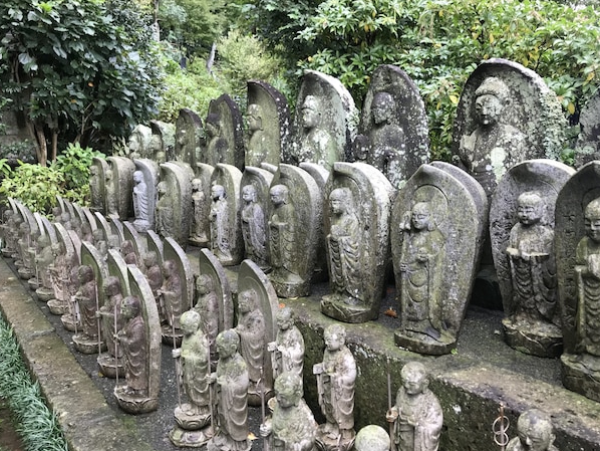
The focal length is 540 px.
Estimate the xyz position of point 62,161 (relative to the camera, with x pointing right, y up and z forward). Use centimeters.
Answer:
(-511, 138, 1160)

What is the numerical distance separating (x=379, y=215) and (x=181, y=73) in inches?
698

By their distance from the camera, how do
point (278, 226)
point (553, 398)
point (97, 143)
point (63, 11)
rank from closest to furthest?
point (553, 398) < point (278, 226) < point (63, 11) < point (97, 143)

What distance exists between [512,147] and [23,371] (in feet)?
16.6

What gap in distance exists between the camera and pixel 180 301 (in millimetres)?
5042

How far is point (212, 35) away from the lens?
87.0 ft

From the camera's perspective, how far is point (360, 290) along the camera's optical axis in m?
4.26

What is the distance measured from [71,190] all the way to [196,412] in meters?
8.78

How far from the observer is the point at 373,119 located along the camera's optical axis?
581 centimetres

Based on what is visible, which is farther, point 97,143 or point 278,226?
point 97,143

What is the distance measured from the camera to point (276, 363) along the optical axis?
3.71m

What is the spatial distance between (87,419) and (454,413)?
2569mm

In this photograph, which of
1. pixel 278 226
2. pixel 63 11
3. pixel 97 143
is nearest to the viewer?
pixel 278 226

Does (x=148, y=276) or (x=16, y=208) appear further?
(x=16, y=208)

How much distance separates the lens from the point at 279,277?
511 centimetres

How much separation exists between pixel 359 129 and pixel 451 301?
3215 millimetres

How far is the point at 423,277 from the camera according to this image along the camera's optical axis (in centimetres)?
373

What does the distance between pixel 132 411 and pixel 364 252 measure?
2.10 meters

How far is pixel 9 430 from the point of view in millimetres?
4495

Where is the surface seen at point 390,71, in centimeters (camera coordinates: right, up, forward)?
(96, 162, 568)

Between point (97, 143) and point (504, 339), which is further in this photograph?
point (97, 143)

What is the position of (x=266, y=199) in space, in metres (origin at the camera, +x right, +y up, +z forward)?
(-0.35, 0.27, 5.57)

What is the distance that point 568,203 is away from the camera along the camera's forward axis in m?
3.25
